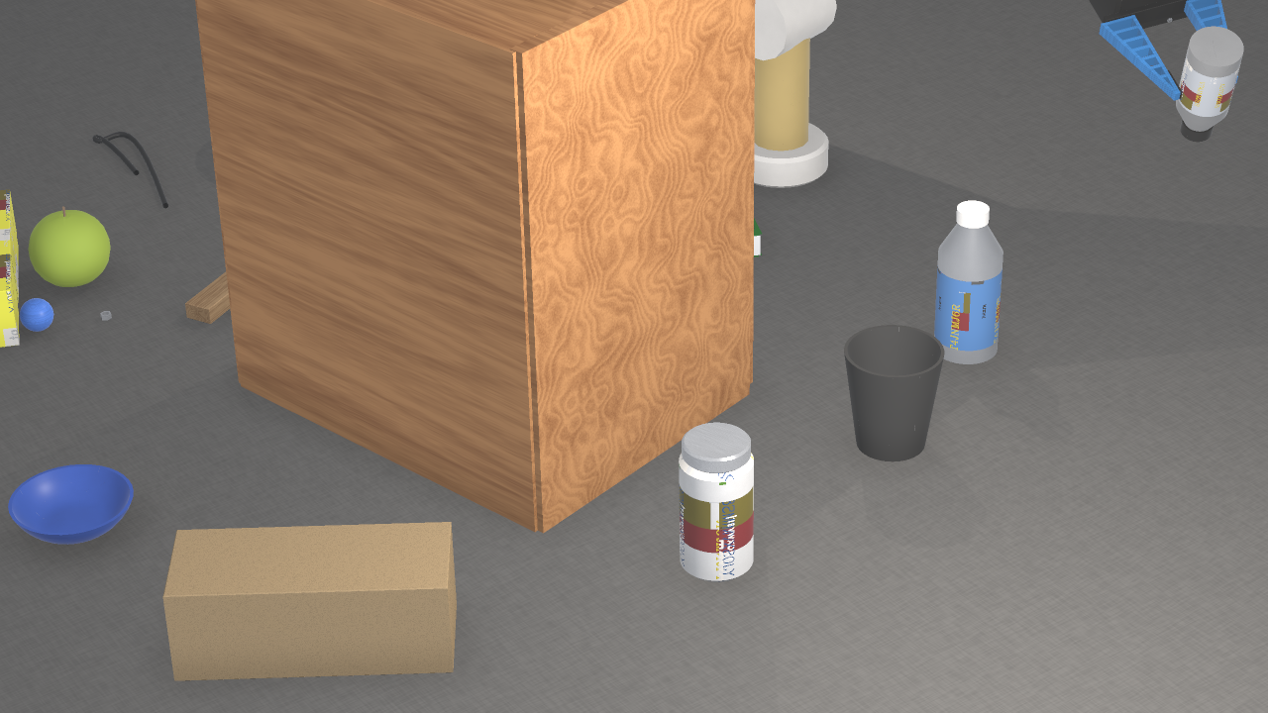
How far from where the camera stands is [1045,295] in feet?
8.654

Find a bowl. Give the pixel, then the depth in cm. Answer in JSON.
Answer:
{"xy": [71, 503], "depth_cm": 235.6}

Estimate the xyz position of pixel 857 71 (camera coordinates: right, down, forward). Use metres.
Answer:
(0.255, -0.326, 3.072)

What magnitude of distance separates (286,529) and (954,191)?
947 millimetres

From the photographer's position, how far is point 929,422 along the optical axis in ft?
7.870

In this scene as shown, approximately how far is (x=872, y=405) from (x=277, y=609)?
1.872 feet

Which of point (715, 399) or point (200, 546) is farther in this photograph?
point (715, 399)

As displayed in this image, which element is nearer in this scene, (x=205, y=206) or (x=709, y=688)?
(x=709, y=688)

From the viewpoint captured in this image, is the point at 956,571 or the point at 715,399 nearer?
the point at 956,571

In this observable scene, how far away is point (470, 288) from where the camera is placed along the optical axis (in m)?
2.232

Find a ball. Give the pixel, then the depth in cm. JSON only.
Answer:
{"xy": [37, 314], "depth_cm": 259.4}

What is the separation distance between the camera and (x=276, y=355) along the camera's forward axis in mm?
2461

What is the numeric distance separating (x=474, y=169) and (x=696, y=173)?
0.233m

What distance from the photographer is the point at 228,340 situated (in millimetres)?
2594

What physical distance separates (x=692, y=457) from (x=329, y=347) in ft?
1.299

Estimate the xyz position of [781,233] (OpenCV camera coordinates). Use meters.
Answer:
(0.151, -0.126, 2.754)

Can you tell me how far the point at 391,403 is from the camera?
2.374 metres

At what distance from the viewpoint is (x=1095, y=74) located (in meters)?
3.054

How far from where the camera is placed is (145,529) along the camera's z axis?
2328mm
